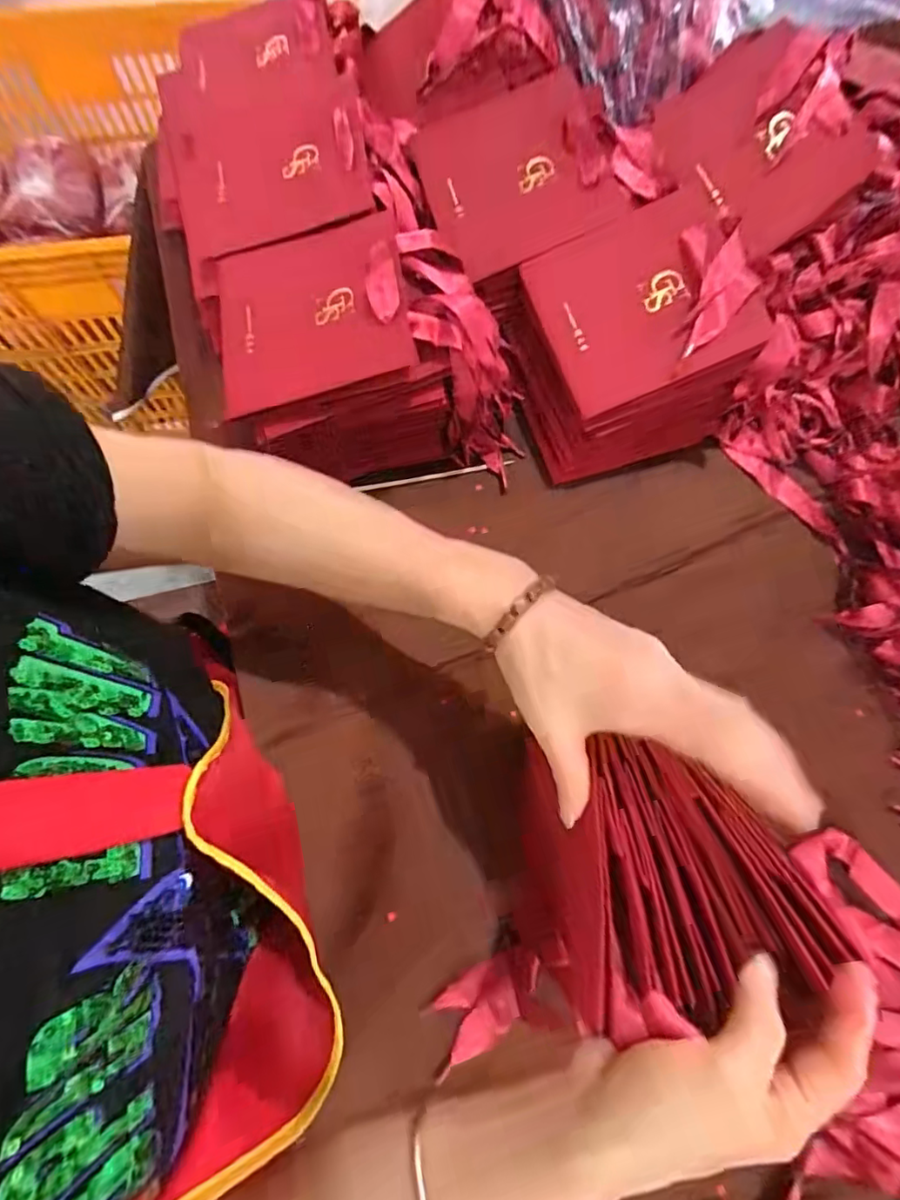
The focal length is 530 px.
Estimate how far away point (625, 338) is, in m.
0.357
